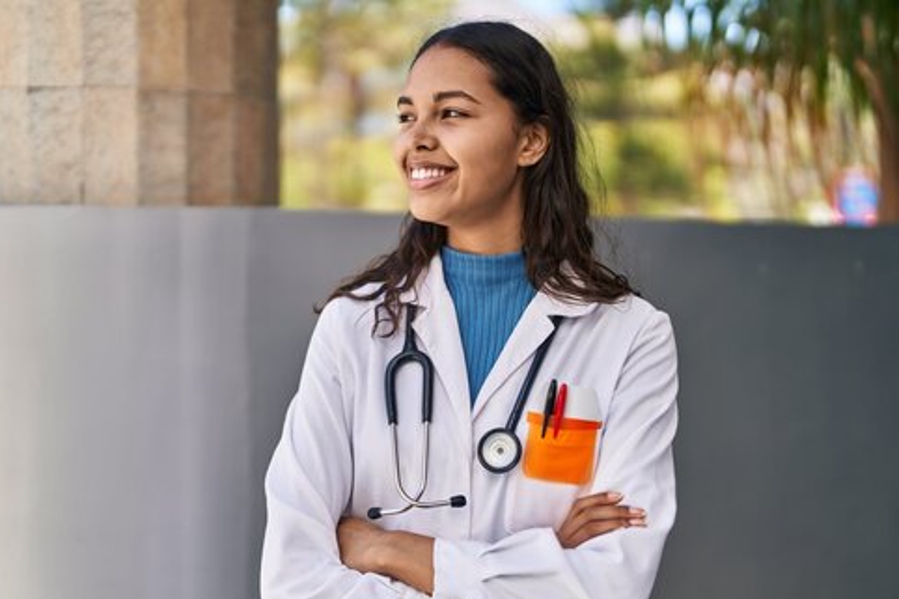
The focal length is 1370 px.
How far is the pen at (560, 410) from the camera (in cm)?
200.6
